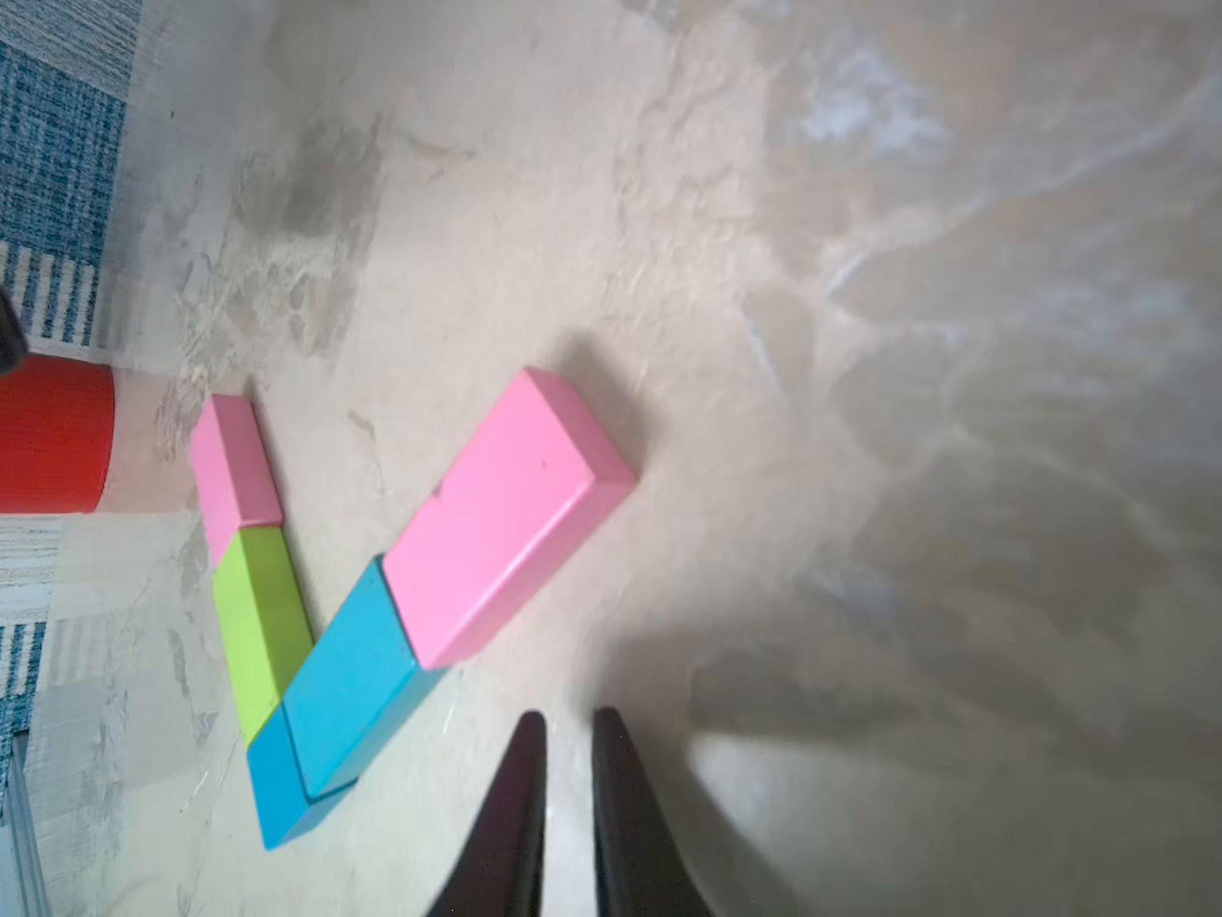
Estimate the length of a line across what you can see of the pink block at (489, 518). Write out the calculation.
True span ≈ 3.0 cm
Edge pixels: (444, 477), (550, 575)
Span in the image = √((550 − 444)² + (575 − 477)²) = 144 px
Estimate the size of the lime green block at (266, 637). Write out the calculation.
True span ≈ 5.8 cm
Edge pixels: (244, 529), (280, 702)
Span in the image = √((280 − 244)² + (702 − 529)²) = 177 px
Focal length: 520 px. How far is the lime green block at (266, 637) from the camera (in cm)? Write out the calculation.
Distance from the camera = focal length × true span / span in the image = 520 × 5.8 / 177 = 17.0 cm
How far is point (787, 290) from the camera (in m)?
0.086
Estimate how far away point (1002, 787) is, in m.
0.066
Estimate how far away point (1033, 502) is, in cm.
6.6
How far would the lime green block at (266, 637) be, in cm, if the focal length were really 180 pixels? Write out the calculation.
Distance from the camera = focal length × true span / span in the image = 180 × 5.8 / 177 = 5.9 cm
